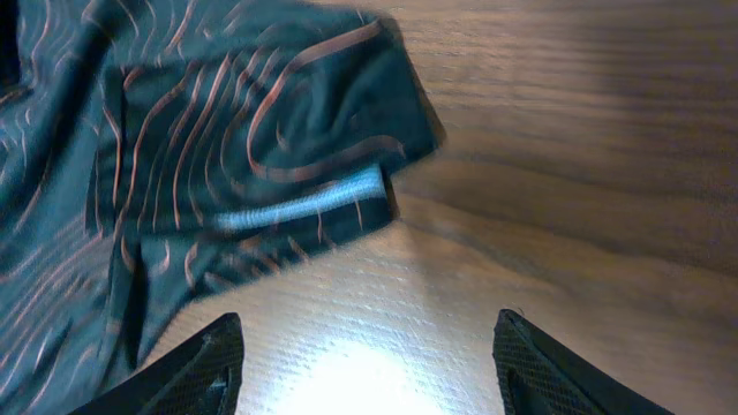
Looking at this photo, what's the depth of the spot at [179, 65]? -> 0.235 m.
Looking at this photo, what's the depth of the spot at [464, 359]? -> 0.163 m.
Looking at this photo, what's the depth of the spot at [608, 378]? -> 0.062 m.
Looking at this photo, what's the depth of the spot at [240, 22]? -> 0.227 m.
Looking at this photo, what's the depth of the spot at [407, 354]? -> 0.170 m.
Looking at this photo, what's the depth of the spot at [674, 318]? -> 0.145 m.
